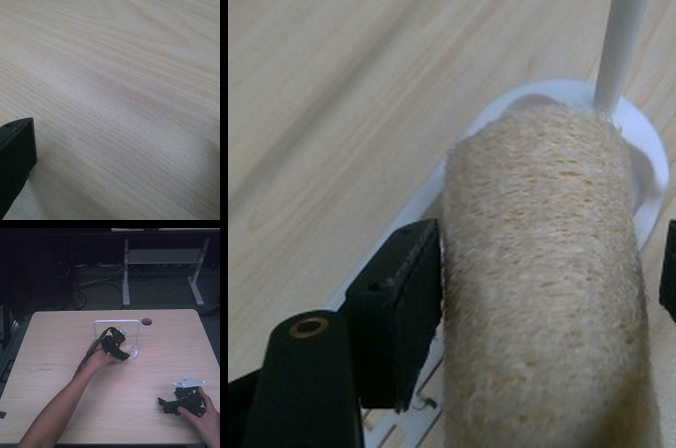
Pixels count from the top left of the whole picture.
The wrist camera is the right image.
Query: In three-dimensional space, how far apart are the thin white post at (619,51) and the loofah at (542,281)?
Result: 6.5 centimetres
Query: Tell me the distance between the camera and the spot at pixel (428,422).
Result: 12.3 centimetres
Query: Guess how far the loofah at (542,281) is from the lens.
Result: 6.8 centimetres
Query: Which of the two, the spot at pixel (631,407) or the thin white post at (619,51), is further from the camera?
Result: the thin white post at (619,51)
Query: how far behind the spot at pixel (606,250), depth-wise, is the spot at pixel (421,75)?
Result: 9.1 centimetres
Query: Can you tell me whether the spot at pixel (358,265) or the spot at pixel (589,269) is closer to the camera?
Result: the spot at pixel (589,269)
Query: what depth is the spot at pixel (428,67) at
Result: 16.0 centimetres
